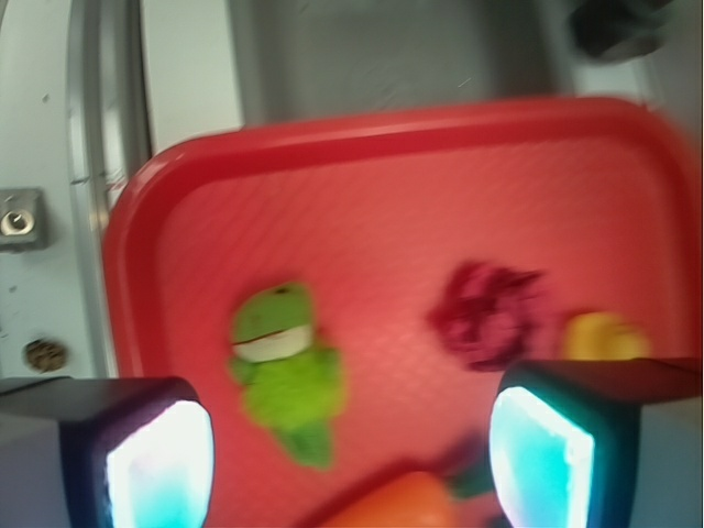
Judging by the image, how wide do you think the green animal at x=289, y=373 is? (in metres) 0.042
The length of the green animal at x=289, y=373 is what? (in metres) 0.078
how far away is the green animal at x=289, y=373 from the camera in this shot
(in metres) 0.146
